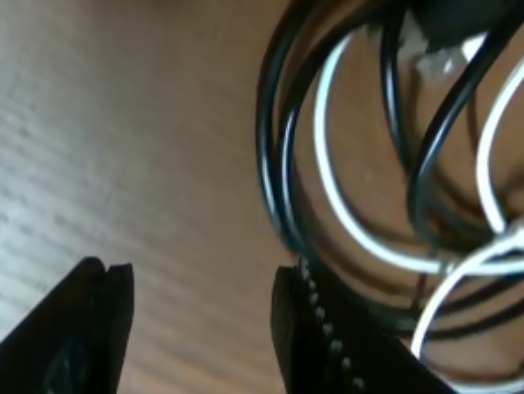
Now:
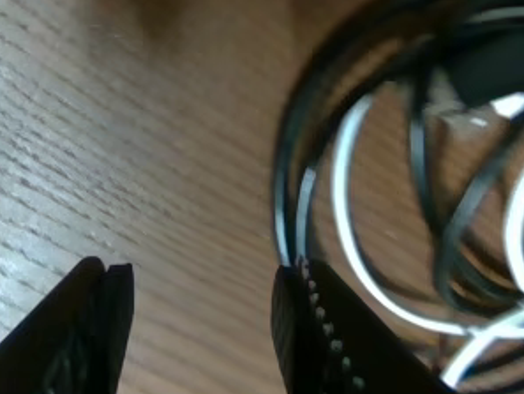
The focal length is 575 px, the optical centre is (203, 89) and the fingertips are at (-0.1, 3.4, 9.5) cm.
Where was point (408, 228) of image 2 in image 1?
[385, 170]
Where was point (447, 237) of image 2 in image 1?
[420, 178]
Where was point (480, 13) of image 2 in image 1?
out of view
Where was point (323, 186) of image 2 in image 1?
[304, 131]
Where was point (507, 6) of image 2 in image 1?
out of view
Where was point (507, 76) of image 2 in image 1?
[471, 21]
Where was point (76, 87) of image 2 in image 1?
[72, 39]
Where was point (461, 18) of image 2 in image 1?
out of view
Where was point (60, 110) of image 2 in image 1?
[57, 61]
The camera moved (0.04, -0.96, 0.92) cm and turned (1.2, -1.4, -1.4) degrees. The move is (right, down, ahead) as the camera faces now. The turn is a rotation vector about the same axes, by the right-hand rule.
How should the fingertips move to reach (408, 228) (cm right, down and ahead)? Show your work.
Match in image 1: (385, 170)
Lens distortion: small
With the camera's turn undone = (385, 170) rotated by (-1.2, 1.4, 1.4) degrees = (399, 188)
Parallax in y = 188 - 228 = -40 px
Pixels from centre = 188 - 89 = 99 px
Depth = (focal length · move down - pixels from centre · move ahead) / parallax = (575 · (-0.96) - 99 · 0.92) / (-40) = (-552 - 91.08) / (-40) = -643.08 / (-40) = 16.1 cm
Right of the camera = (x - centre x) · depth / focal length = (408 - 203) · 16.1 / 575 = 5.7 cm
Down from the camera = (y - centre y) · depth / focal length = (228 - 89) · 16.1 / 575 = 3.9 cm
From the fingertips = (right, down, depth) - fingertips = (5.7, 3.9, 16.1) - (-0.1, 3.4, 9.5) = (5.8, 0.5, 6.6) cm
Between the fingers? no
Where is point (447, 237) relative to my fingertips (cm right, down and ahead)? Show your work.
Match in image 1: (420, 178)
Lens distortion: small
With the camera's turn undone = (420, 178) rotated by (-1.2, 1.4, 1.4) degrees = (435, 197)
Parallax in y = 197 - 237 = -40 px
Pixels from centre = 197 - 89 = 108 px
Depth = (focal length · move down - pixels from centre · move ahead) / parallax = (575 · (-0.96) - 108 · 0.92) / (-40) = (-552 - 99.36) / (-40) = -651.36 / (-40) = 16.3 cm
Right of the camera = (x - centre x) · depth / focal length = (447 - 203) · 16.3 / 575 = 6.9 cm
Down from the camera = (y - centre y) · depth / focal length = (237 - 89) · 16.3 / 575 = 4.2 cm
From the fingertips = (right, down, depth) - fingertips = (6.9, 4.2, 16.3) - (-0.1, 3.4, 9.5) = (7.0, 0.8, 6.8) cm
Between the fingers? no
